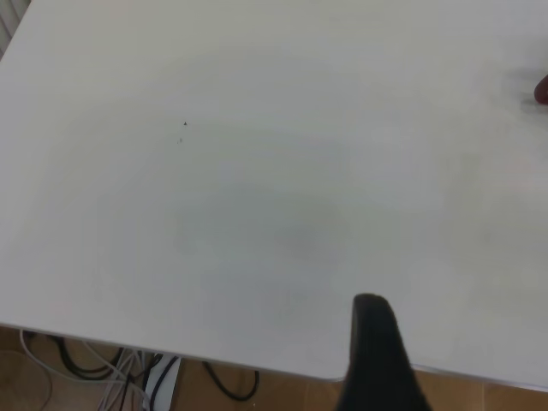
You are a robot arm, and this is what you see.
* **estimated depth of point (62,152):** 0.555 m
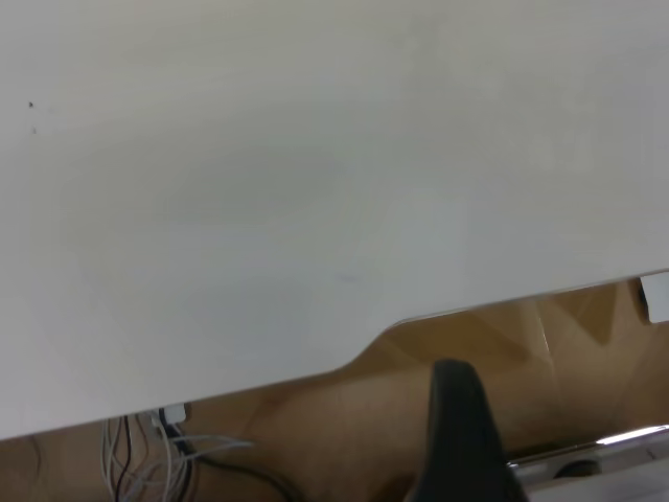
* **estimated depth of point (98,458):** 1.452 m
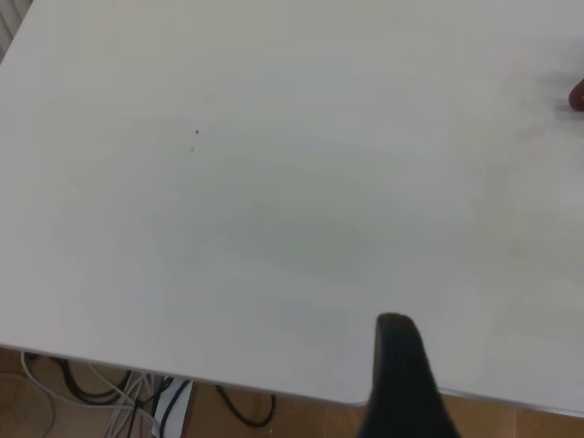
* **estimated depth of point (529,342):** 0.490 m
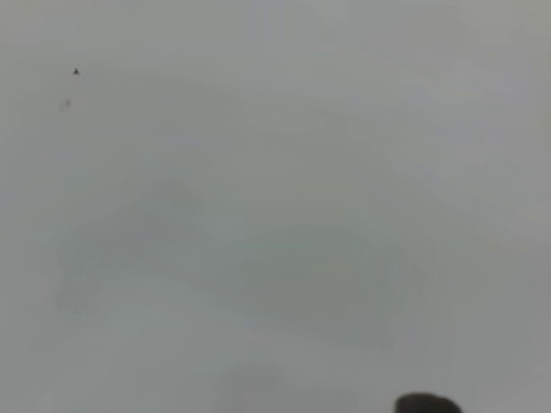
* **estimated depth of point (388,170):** 0.554 m
